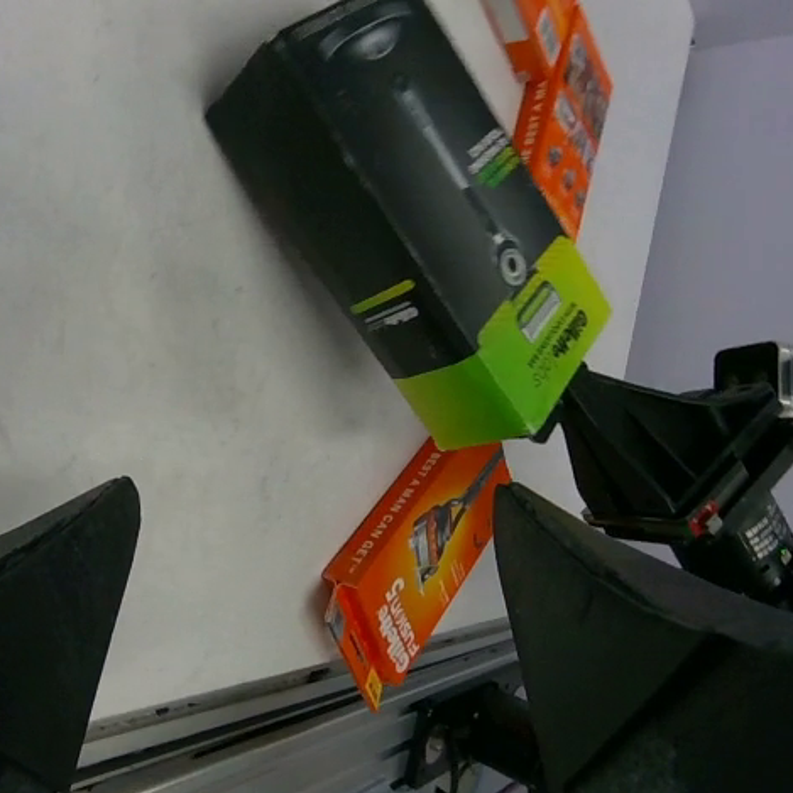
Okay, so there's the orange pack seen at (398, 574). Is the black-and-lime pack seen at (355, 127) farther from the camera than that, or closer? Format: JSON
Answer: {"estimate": "closer"}
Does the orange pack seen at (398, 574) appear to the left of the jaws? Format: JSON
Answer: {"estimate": false}
